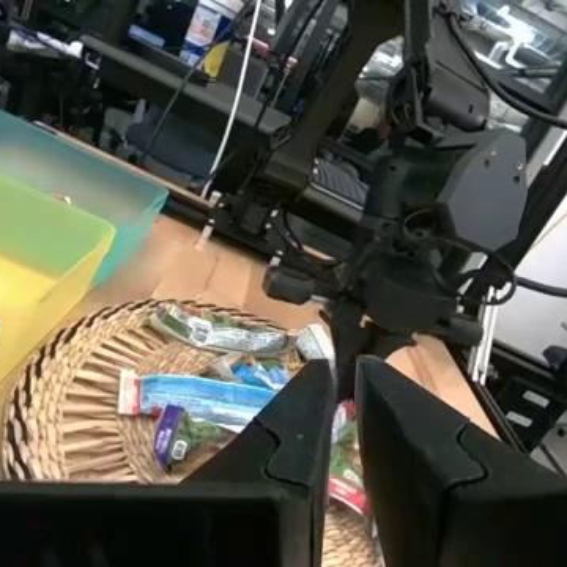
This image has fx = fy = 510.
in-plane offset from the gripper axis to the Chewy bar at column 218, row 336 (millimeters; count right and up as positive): [-68, -134]
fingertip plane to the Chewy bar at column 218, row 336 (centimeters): 30.5
